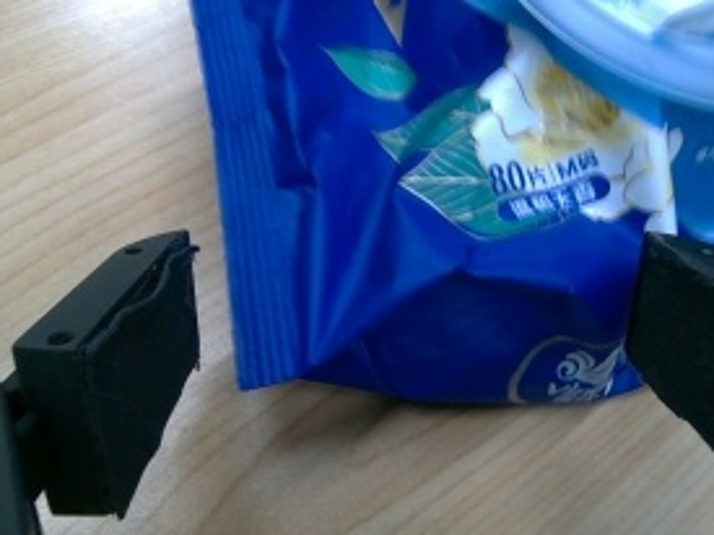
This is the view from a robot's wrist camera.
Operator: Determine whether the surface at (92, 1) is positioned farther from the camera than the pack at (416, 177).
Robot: Yes.
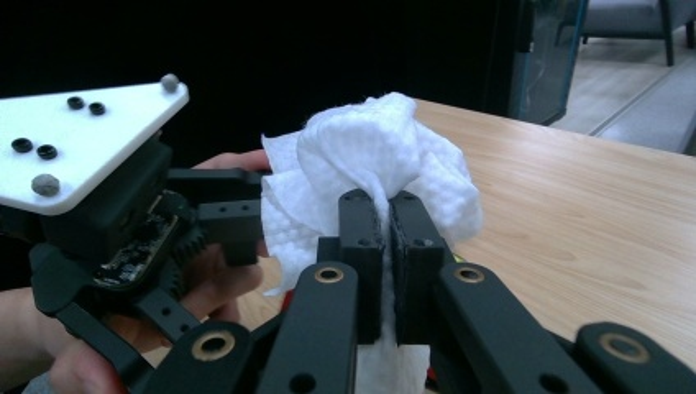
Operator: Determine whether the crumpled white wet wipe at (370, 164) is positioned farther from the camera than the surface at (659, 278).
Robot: No.
